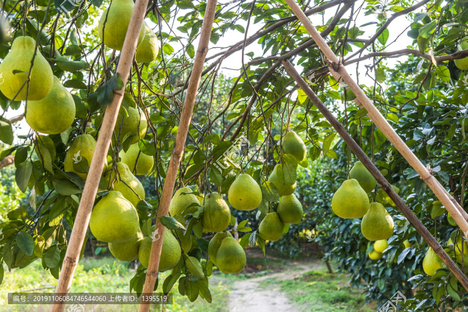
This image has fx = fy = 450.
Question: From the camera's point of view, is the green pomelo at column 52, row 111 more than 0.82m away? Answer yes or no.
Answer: Yes

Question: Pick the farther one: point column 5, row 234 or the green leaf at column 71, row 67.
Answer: Point column 5, row 234

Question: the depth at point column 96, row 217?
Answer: 1.39m

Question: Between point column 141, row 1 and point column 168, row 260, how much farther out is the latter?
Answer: 0.37m

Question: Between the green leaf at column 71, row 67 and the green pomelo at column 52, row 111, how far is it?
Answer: 0.19m

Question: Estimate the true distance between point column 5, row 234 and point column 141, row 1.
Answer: 1.02m

